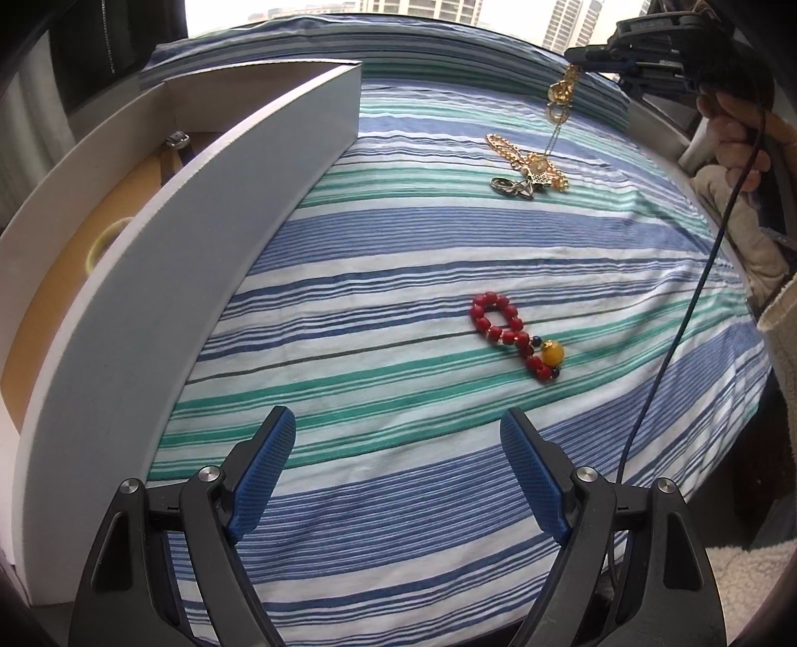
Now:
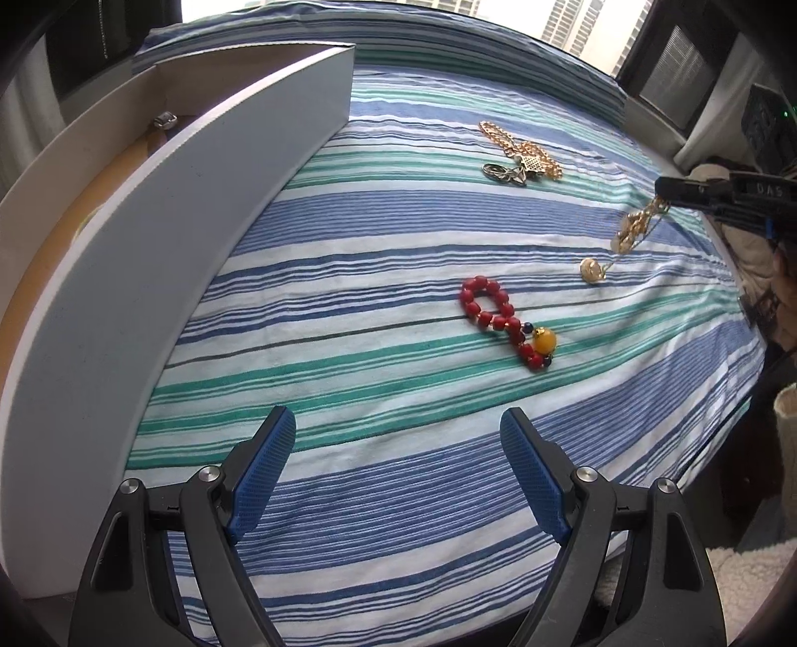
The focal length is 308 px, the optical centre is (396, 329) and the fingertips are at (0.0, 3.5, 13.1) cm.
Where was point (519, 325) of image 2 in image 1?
[528, 338]
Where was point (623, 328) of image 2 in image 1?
[630, 337]
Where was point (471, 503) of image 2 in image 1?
[483, 510]
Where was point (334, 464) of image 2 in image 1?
[352, 475]
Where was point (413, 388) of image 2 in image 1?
[426, 401]
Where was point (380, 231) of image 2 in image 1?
[392, 249]
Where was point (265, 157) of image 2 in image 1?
[278, 177]
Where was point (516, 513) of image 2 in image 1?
[526, 519]
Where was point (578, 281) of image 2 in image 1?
[585, 292]
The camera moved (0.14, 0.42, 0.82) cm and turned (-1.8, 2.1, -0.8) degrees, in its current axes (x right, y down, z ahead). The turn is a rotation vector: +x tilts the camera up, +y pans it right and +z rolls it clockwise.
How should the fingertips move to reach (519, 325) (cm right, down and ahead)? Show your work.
In image 1: (528, 338)
Lens distortion: small
With the camera's turn undone = (528, 338) rotated by (1.8, -2.1, 0.8) degrees = (515, 330)
Shift in y = 330 − 325 = 5 px, too small to triangulate
Depth by eye ≈ 19.1 cm
Right of the camera ≈ 8.1 cm
Down from the camera ≈ -0.3 cm
From the fingertips = (right, down, depth) − fingertips = (8.1, -0.3, 19.1) − (0.0, 3.5, 13.1) = (8.1, -3.8, 6.0) cm
Between the fingers? no
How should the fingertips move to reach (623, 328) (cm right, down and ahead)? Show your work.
In image 1: (630, 337)
Lens distortion: too large to triangulate
Depth by eye ≈ 22.4 cm
Right of the camera ≈ 20.7 cm
Down from the camera ≈ -0.1 cm
From the fingertips = (right, down, depth) − fingertips = (20.7, -0.1, 22.4) − (0.0, 3.5, 13.1) = (20.7, -3.6, 9.3) cm
Between the fingers? no
